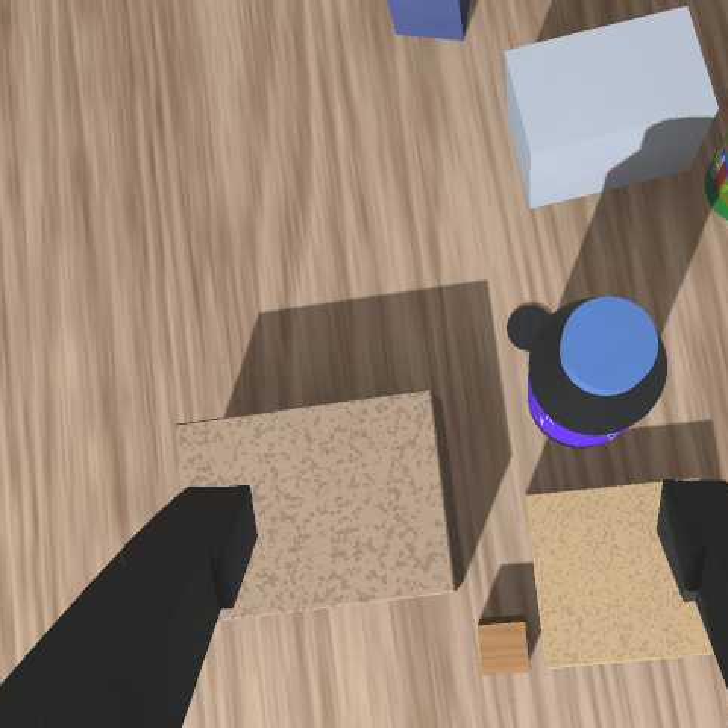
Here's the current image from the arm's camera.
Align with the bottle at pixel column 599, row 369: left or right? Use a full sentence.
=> Relative to my fingers, the bottle at pixel column 599, row 369 is on my right.
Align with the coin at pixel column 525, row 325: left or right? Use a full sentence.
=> Relative to my fingers, the coin at pixel column 525, row 325 is on my right.
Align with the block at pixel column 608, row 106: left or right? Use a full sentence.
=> Relative to my fingers, the block at pixel column 608, row 106 is on my right.
